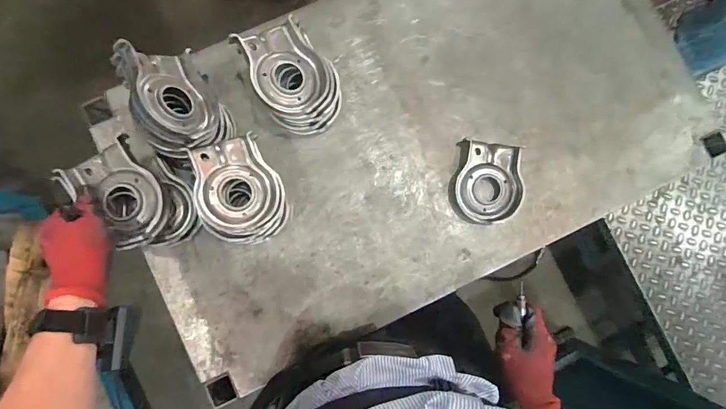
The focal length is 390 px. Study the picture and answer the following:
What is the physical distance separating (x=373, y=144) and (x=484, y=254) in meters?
0.243

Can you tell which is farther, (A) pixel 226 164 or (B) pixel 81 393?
(A) pixel 226 164

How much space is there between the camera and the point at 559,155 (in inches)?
24.62

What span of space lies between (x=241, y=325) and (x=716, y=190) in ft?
4.184

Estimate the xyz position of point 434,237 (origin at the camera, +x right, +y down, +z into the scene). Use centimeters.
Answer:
(11.0, 5.1, 59.5)

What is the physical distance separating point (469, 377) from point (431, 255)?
0.655 feet

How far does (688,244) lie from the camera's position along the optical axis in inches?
41.09

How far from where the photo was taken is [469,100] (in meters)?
0.612

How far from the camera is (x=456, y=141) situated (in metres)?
0.604

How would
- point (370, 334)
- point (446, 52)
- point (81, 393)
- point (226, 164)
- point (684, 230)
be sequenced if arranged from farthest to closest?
point (684, 230) → point (446, 52) → point (370, 334) → point (226, 164) → point (81, 393)

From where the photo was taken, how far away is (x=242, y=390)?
569 millimetres

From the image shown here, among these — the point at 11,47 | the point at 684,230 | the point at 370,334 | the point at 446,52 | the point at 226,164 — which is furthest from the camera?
the point at 11,47

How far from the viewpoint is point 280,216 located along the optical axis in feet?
1.833

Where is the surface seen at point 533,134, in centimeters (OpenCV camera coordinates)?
(27.3, -11.3, 61.6)

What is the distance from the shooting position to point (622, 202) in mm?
590

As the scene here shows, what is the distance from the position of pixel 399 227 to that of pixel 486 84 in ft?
0.873

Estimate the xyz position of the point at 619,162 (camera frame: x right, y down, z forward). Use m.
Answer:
(0.411, -0.067, 0.613)

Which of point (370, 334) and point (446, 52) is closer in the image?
point (370, 334)

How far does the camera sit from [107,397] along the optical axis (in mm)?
1070

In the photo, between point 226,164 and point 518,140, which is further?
point 518,140

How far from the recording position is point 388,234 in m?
0.595

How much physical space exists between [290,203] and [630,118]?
561 mm

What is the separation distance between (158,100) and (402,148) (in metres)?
0.340
